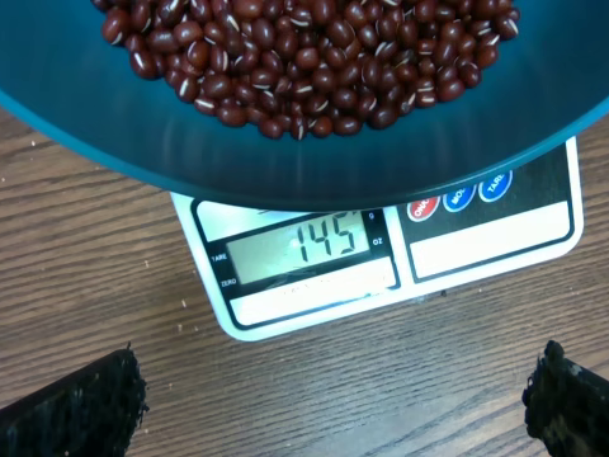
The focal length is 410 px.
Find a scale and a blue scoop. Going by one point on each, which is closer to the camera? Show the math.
Scale: at (300, 268), depth ≈ 16.1 cm
Blue scoop: at (27, 48), depth ≈ 8.1 cm
Depths: 8.1 < 16.1
Closer to the camera: blue scoop
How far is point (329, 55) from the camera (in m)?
0.12
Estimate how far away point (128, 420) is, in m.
0.09
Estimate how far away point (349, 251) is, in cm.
16.1
